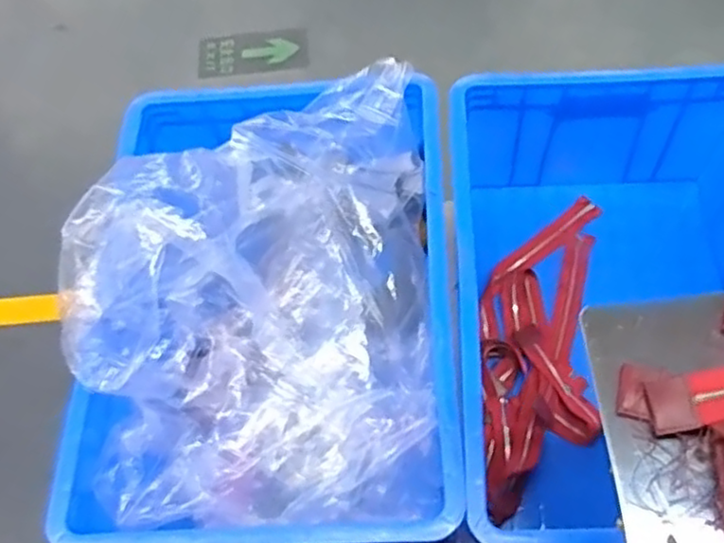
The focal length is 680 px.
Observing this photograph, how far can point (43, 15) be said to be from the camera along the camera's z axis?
85.33 inches

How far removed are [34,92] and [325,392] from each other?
1.92 m

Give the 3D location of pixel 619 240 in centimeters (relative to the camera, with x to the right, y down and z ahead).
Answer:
(33.7, -4.0, 87.2)

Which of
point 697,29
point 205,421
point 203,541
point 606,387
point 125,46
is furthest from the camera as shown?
point 125,46

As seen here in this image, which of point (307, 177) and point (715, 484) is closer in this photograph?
point (715, 484)

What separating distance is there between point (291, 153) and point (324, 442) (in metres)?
0.36

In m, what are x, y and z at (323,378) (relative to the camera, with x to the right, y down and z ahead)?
(-0.042, 0.118, 0.749)

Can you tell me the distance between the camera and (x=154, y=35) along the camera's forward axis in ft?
7.25

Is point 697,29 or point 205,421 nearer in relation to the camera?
point 205,421

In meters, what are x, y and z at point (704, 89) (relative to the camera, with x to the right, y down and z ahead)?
(0.394, -0.209, 0.765)

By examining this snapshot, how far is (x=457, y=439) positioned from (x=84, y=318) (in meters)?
0.36

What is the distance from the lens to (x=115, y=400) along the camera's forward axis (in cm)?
68.0

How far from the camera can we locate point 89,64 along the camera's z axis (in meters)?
2.23

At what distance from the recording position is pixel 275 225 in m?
0.80

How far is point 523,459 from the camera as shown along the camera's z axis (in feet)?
2.31

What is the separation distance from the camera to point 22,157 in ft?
7.63

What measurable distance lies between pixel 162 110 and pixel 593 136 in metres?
0.53

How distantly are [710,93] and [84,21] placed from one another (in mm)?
1974

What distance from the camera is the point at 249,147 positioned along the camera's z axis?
2.511 ft

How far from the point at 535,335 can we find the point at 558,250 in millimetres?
128

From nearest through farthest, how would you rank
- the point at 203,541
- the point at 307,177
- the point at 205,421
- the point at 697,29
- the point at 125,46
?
the point at 203,541, the point at 205,421, the point at 307,177, the point at 697,29, the point at 125,46

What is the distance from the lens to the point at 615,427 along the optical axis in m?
0.41

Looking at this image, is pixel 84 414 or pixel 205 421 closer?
pixel 84 414
